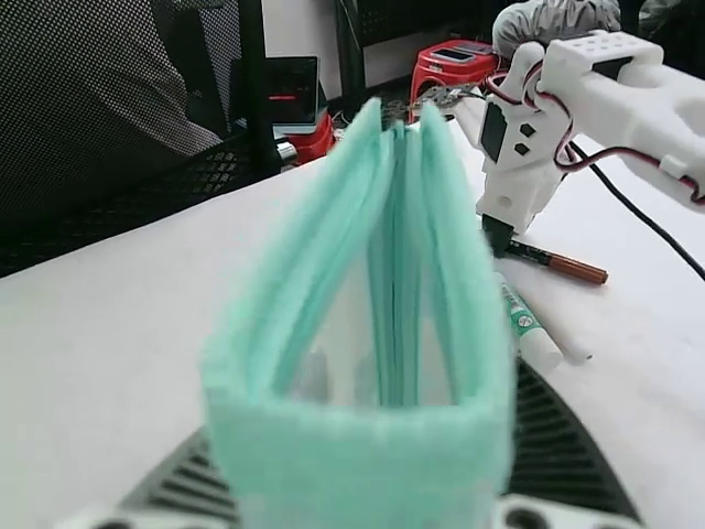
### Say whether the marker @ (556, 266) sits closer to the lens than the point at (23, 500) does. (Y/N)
N

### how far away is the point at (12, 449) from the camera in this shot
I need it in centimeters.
Estimated at 29.4 cm.

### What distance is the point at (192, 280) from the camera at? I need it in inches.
I'd estimate 15.3 in.

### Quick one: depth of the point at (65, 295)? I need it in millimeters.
Close to 401 mm.

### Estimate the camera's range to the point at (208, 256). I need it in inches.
The point at (208, 256) sits about 16.1 in away.

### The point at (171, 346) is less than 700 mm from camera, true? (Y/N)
Y

